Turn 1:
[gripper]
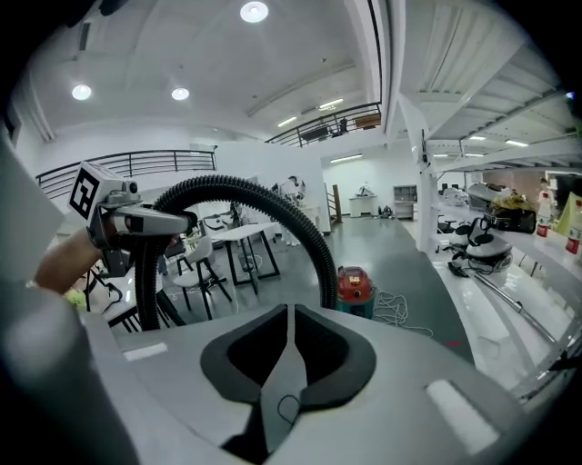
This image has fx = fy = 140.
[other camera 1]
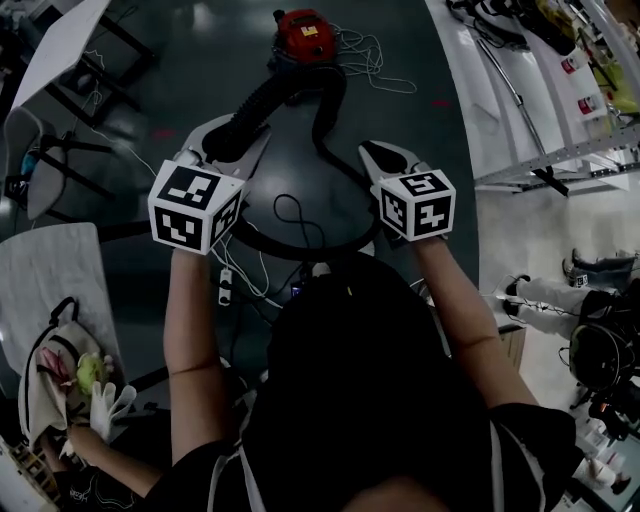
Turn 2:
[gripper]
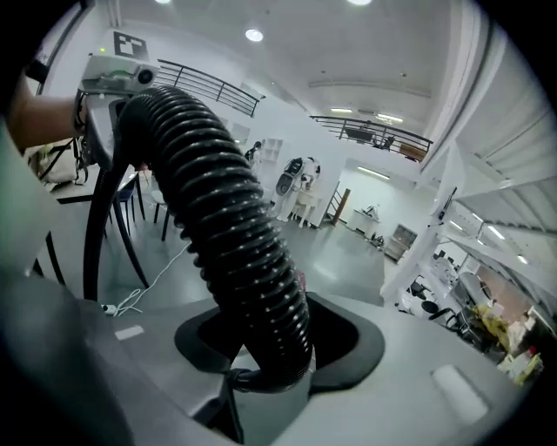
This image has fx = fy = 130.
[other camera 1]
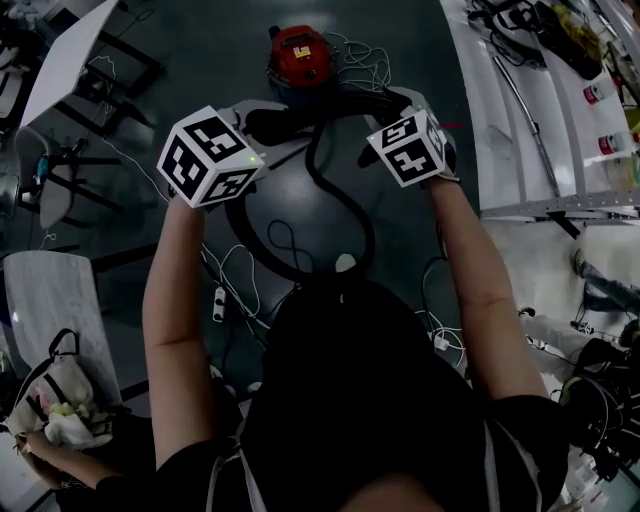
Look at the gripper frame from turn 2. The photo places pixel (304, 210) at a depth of 3.15 m.
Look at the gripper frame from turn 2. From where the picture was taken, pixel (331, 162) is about 2.81 m away.
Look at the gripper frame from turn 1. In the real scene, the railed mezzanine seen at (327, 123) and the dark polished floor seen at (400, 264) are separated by 5.19 m, point to point.
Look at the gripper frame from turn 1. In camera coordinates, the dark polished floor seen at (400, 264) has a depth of 1.50 m.
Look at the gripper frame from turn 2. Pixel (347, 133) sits 3.89 m from the camera.
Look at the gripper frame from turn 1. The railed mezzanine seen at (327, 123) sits 4.09 m from the camera.
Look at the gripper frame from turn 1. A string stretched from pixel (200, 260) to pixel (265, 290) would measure 0.85 m.
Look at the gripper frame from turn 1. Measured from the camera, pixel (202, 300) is 1.54 m away.
